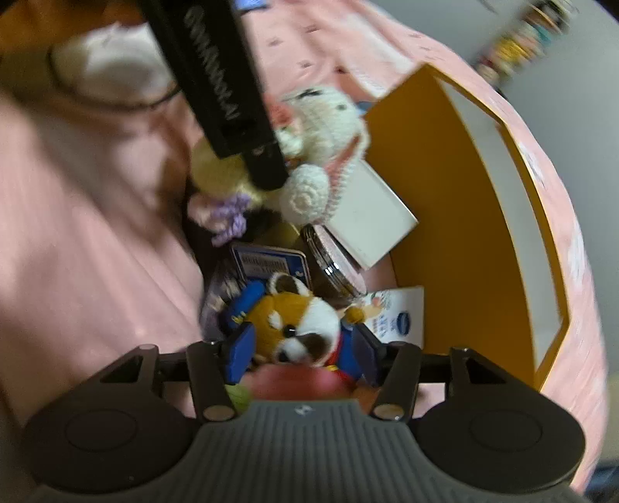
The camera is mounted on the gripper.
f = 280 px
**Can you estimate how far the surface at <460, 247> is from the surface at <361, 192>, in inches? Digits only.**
3.7

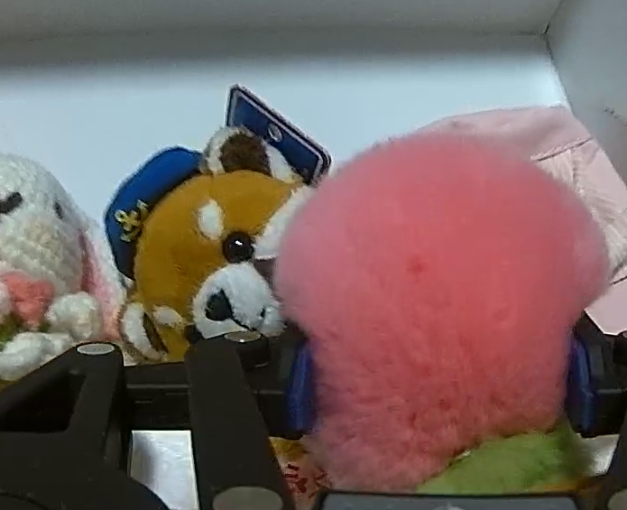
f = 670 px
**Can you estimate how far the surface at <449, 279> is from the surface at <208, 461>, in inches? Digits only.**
2.0

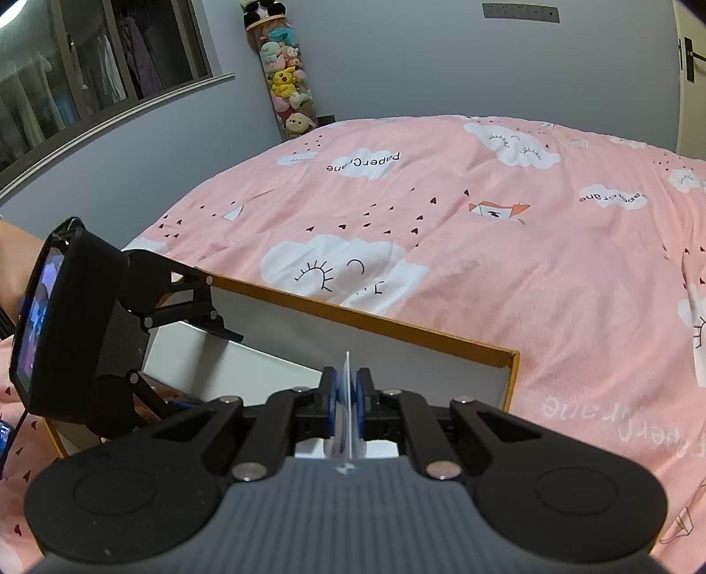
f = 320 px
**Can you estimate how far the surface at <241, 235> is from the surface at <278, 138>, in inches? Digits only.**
72.9

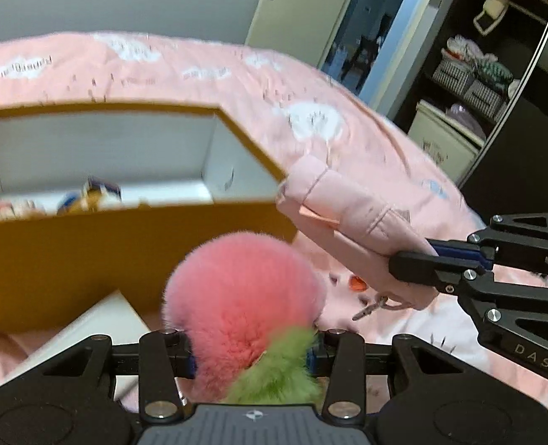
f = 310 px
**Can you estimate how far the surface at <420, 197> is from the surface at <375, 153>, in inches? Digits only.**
10.3

